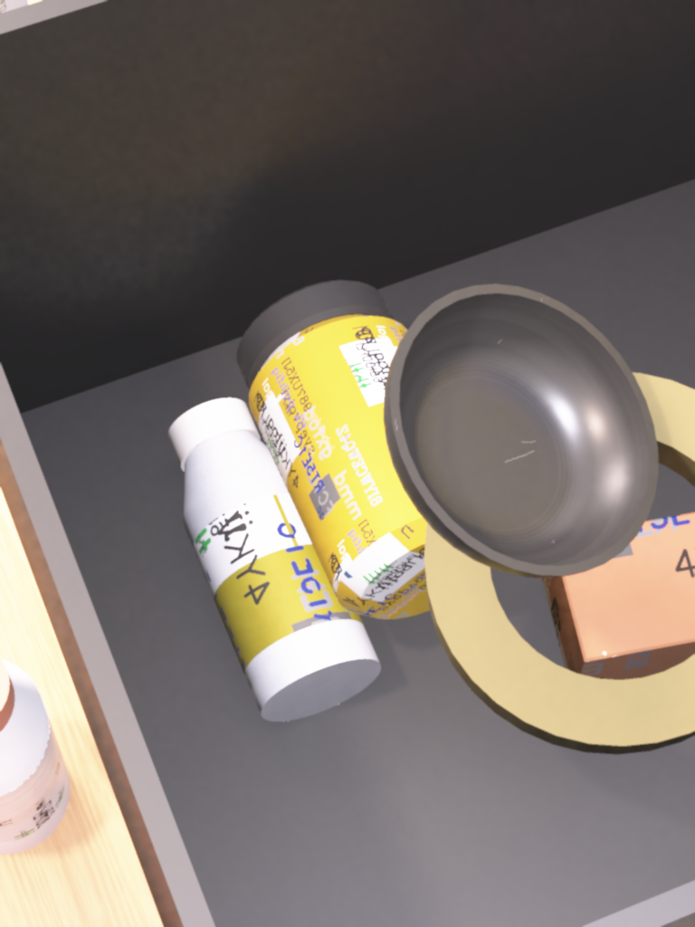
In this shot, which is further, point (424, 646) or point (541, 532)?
point (424, 646)

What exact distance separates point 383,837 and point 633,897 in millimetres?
86

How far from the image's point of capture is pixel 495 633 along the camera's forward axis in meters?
0.637

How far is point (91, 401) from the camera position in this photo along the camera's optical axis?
2.576 feet

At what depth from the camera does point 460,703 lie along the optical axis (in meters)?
0.736

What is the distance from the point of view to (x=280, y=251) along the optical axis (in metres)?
0.754

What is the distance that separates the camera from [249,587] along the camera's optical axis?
71.0 centimetres

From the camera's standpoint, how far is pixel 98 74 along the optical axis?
2.047 ft

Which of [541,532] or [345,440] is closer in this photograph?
[541,532]

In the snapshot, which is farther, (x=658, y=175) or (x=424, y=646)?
(x=658, y=175)

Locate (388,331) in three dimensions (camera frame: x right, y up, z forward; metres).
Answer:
(0.014, 0.044, 0.714)

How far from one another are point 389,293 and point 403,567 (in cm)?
16.0

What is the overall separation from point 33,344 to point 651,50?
0.778 feet

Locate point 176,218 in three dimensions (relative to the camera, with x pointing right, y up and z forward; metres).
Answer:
(-0.057, 0.082, 0.709)

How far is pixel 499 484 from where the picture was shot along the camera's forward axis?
632mm

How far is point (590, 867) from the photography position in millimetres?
712

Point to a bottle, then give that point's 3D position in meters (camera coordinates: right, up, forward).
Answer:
[265, 568], at (-0.027, -0.035, 0.710)

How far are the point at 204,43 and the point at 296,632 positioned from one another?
7.67 inches
